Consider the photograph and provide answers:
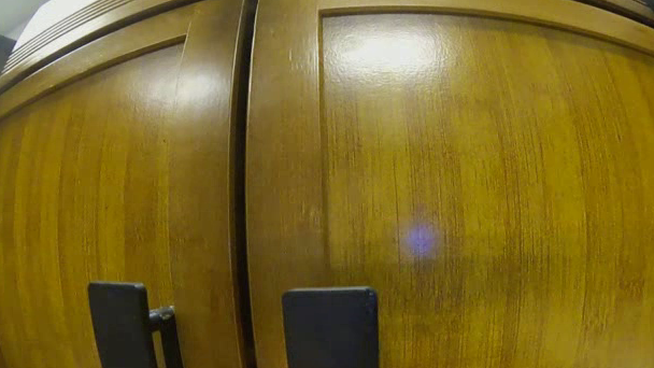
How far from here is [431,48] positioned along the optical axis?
5.86 inches

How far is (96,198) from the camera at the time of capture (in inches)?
6.44

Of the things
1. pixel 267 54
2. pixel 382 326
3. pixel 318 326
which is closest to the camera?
pixel 318 326

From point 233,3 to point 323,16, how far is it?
5.6cm

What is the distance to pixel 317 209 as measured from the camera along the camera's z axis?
5.54 inches

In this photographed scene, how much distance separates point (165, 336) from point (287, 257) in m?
0.076

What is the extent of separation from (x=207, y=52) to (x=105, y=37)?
0.332 feet

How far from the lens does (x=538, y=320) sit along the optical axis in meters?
0.117

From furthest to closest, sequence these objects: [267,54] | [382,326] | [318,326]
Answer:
1. [267,54]
2. [382,326]
3. [318,326]

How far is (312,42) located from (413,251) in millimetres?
120

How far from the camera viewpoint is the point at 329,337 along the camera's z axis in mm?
98

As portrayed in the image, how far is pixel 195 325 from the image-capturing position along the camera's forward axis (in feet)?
0.464

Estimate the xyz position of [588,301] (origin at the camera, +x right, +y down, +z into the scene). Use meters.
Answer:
(0.120, 0.053, 0.114)

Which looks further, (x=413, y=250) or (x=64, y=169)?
(x=64, y=169)

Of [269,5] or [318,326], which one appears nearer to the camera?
[318,326]

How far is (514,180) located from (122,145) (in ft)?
0.641

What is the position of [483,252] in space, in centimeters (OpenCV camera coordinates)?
(6.4, 2.9, 12.8)

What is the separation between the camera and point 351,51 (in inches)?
6.08

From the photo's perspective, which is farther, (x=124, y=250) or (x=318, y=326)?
(x=124, y=250)

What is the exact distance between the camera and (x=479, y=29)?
14.8 cm

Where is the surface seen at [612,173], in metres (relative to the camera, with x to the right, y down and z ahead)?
(0.134, -0.015, 0.123)

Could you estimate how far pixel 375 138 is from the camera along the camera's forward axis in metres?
0.144

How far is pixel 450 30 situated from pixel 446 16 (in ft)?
0.038
